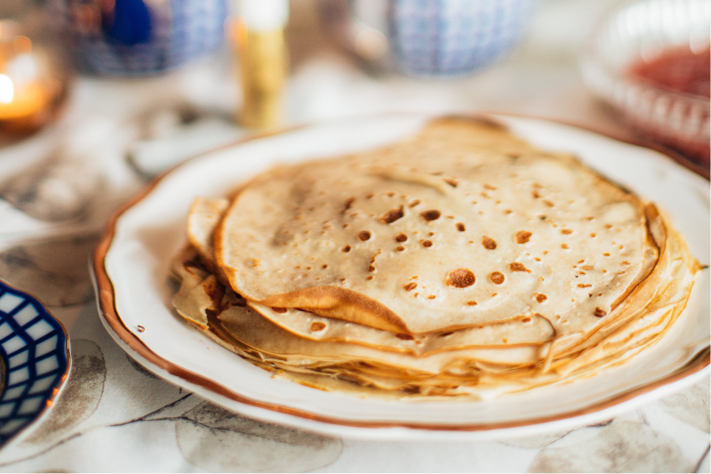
What is the depth value of the crepe at (433, 268)?
Around 0.358m.

What's your best estimate of how long the crepe at (433, 268) is?
Around 0.220m.

